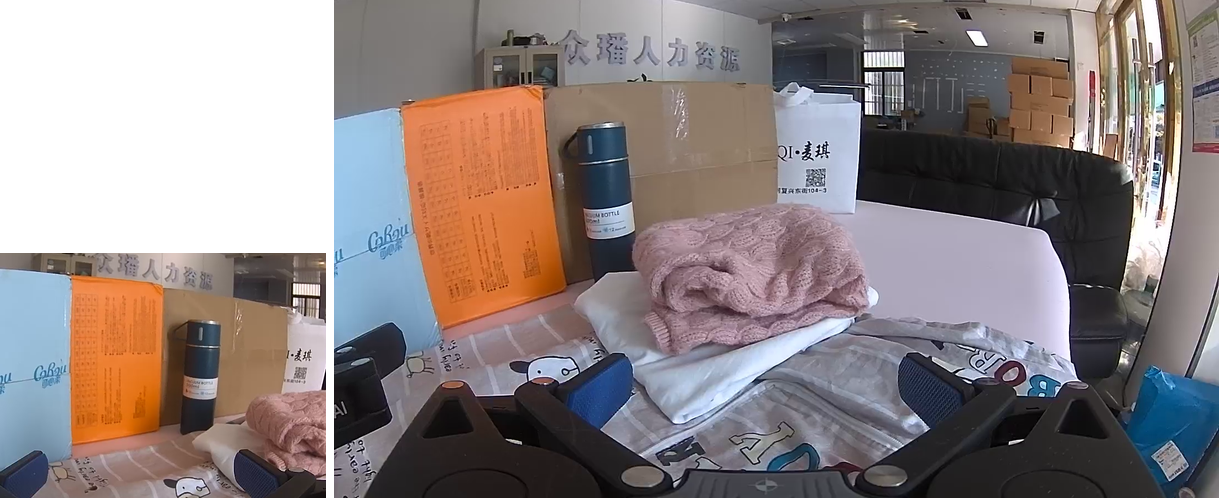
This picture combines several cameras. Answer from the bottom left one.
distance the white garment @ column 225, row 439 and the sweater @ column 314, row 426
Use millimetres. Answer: distance from the white garment @ column 225, row 439 to the sweater @ column 314, row 426 is roughly 135 millimetres
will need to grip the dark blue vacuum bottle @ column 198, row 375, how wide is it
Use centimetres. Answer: The real-world width of the dark blue vacuum bottle @ column 198, row 375 is close to 6.5 centimetres.
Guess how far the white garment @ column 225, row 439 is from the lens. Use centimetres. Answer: The z-distance from the camera to the white garment @ column 225, row 439 is 40.5 centimetres.
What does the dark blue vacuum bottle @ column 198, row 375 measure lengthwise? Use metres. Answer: The estimated length of the dark blue vacuum bottle @ column 198, row 375 is 0.209 metres.
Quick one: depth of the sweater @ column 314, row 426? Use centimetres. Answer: From the lens, the sweater @ column 314, row 426 is about 31.0 centimetres away.
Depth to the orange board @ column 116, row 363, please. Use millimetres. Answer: Looking through the camera, the orange board @ column 116, row 363 is about 504 millimetres away.
